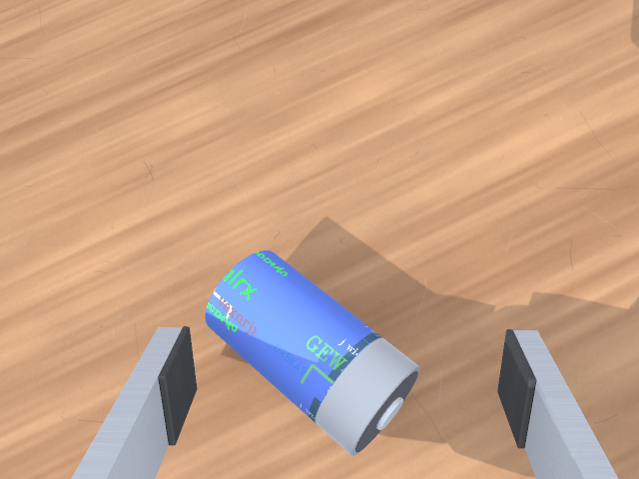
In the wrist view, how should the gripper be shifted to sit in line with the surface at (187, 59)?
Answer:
0.059 metres to the left, 0.060 metres up
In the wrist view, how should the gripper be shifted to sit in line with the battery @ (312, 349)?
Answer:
0.008 metres to the left, 0.008 metres up
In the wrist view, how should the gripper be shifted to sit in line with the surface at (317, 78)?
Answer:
0.011 metres to the left, 0.055 metres up
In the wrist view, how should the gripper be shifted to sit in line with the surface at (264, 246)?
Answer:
0.026 metres to the left, 0.012 metres up
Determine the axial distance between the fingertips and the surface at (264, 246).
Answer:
0.040 metres
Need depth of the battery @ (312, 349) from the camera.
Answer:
0.129 metres
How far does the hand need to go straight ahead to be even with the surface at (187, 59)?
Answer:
0.101 metres
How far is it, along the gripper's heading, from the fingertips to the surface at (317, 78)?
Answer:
0.087 metres
